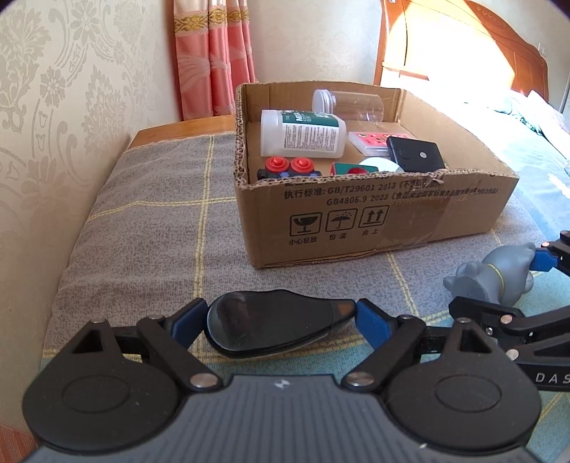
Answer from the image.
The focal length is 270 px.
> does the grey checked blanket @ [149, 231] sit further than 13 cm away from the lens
Yep
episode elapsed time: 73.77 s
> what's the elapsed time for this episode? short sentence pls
The elapsed time is 73.77 s.
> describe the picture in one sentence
A black gripper is at a glossy dark oval object on a cloth-covered table, with an open box of small items behind it and a bed in the background.
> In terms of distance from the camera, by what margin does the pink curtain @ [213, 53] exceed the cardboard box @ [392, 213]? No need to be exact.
46 cm
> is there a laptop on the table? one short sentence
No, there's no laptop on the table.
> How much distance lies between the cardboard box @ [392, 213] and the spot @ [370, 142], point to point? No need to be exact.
14 cm
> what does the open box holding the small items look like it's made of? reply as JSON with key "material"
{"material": "cardboard"}
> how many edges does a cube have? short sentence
A cube has 12 edges.
